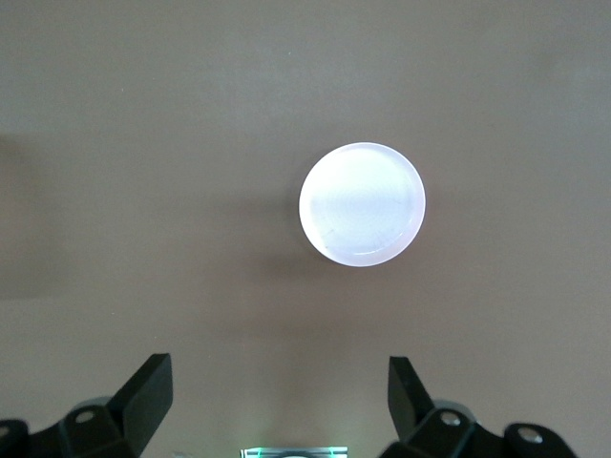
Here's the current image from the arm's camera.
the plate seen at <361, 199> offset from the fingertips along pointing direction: 39.8 centimetres
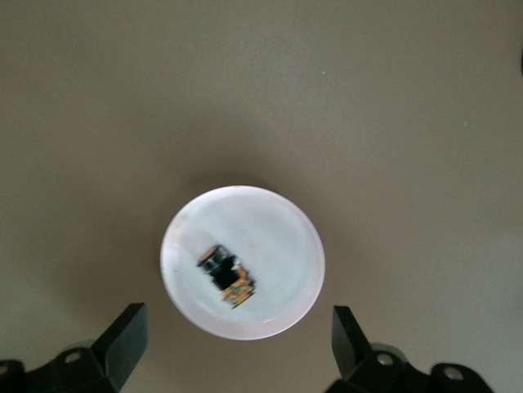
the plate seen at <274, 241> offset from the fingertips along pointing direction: 20.0 centimetres
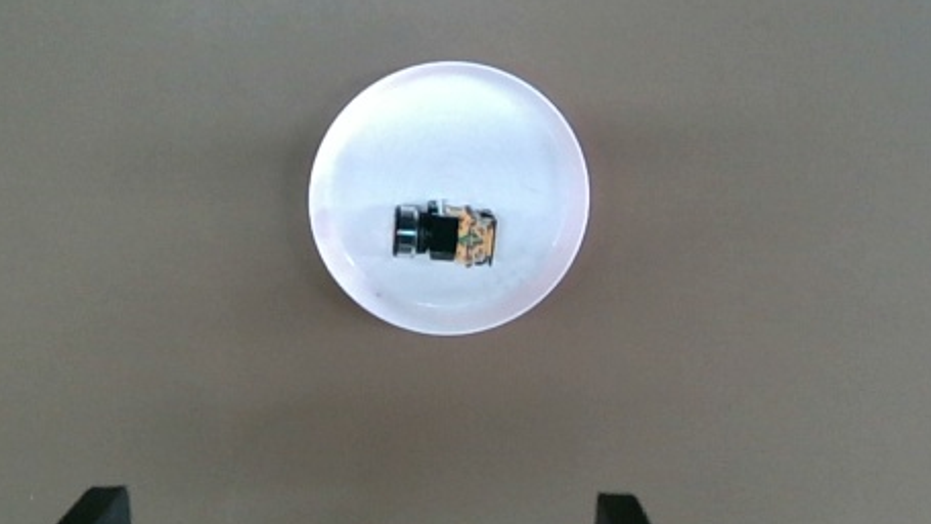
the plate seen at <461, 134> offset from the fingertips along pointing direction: 37.3 centimetres
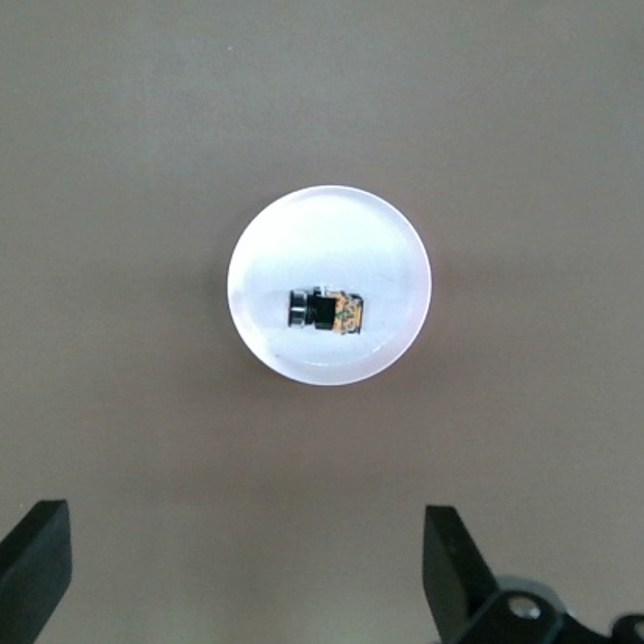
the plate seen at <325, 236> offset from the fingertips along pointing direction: 40.0 centimetres
